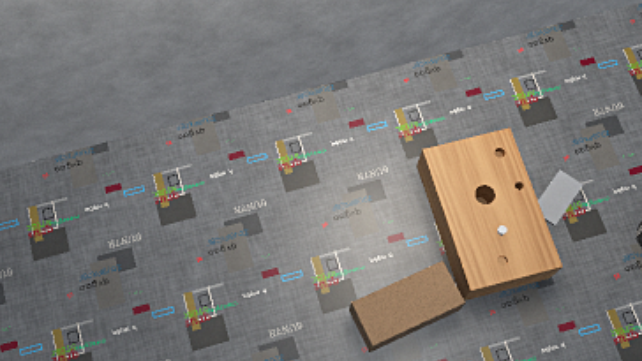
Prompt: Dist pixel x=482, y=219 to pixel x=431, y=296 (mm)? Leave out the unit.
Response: 104

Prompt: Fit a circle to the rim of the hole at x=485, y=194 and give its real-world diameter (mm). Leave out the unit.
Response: 23

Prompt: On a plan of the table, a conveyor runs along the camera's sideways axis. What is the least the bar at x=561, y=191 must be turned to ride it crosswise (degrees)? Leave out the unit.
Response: 32

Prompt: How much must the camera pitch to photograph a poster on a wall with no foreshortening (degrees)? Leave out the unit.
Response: 70

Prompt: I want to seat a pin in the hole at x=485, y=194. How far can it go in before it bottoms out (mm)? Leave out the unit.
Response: 40

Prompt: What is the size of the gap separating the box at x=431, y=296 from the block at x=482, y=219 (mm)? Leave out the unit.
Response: 9

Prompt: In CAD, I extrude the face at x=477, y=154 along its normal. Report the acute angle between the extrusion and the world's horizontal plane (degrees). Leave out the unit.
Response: 90

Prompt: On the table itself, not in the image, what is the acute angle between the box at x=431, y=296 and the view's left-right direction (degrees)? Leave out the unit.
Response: 25

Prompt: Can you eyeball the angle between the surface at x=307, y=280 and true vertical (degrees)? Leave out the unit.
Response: 90

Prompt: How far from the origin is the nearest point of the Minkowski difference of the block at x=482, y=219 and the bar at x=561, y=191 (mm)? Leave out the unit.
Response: 7

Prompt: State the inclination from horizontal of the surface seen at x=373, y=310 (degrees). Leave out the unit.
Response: 0

